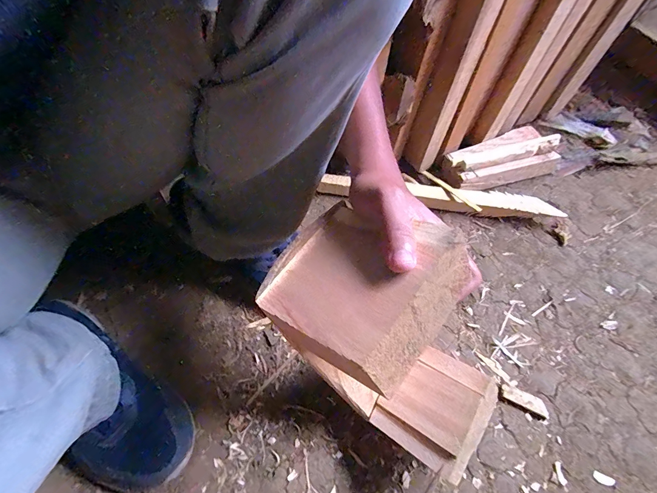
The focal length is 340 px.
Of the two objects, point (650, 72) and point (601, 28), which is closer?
point (601, 28)

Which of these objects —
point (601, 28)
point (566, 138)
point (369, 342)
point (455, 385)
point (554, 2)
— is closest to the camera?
point (369, 342)

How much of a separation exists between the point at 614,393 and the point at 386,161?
1.485 ft

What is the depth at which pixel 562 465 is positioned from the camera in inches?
16.32

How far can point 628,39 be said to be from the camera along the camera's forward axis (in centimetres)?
69.1

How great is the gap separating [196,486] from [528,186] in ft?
2.29

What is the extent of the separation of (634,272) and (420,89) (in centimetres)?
43.9

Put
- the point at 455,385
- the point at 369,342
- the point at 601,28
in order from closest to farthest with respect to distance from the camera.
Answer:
the point at 369,342, the point at 455,385, the point at 601,28

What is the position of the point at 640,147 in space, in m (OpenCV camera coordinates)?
(0.605, -0.191, 0.648)

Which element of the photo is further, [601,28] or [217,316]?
[601,28]

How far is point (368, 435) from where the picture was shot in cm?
43.3

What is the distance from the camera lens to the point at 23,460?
0.823 feet

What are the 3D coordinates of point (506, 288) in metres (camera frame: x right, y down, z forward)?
(0.278, 0.066, 0.528)

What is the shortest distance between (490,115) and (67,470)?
0.79 m

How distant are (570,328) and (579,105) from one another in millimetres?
512

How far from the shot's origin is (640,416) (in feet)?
1.43

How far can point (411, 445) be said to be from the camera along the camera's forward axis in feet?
1.20

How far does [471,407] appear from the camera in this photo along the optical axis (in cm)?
35.5

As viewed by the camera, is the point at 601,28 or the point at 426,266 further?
the point at 601,28

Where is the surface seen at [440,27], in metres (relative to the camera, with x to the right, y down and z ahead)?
(0.145, -0.282, 0.435)

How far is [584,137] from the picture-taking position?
2.232 ft

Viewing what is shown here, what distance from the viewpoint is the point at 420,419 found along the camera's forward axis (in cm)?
37.0
